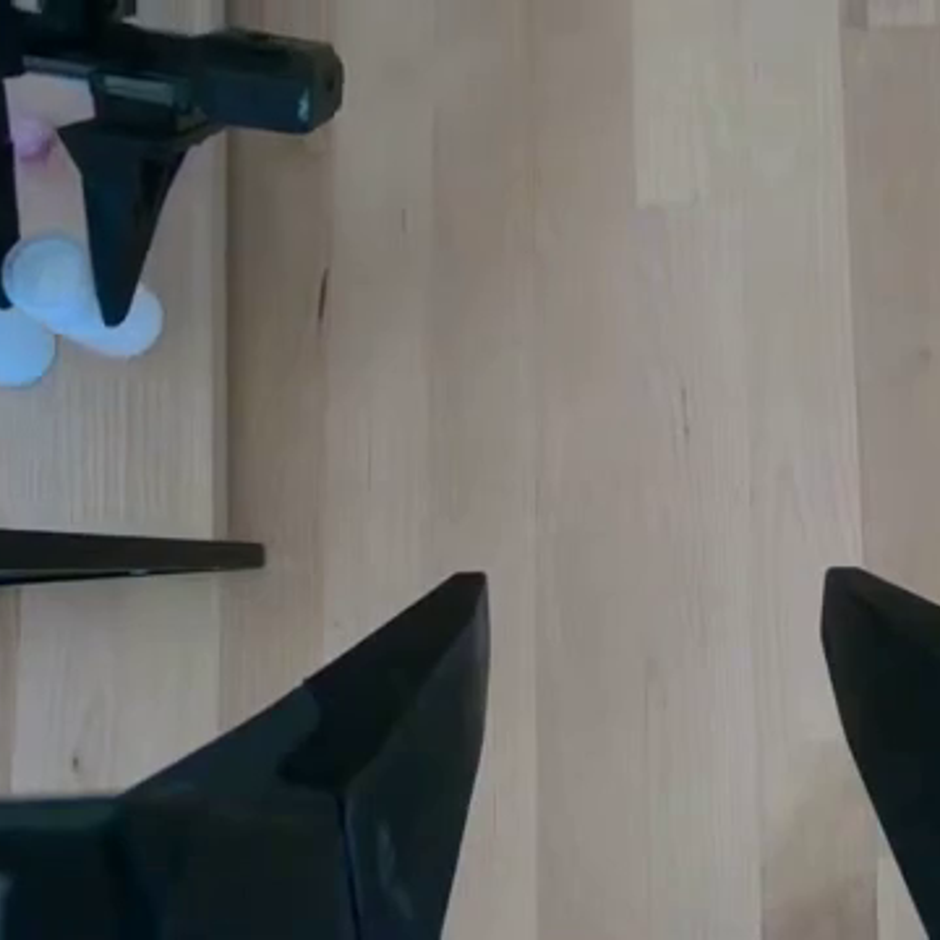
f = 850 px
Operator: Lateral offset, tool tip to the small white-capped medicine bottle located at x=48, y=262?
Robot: 7.5 inches left to line up with the small white-capped medicine bottle located at x=48, y=262.
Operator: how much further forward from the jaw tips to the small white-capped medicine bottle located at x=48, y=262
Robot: The small white-capped medicine bottle located at x=48, y=262: 7.5 inches.
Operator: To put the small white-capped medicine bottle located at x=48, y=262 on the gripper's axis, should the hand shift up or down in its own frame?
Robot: For pointing at the small white-capped medicine bottle located at x=48, y=262, the required vertical shift in the end effector's frame is up.
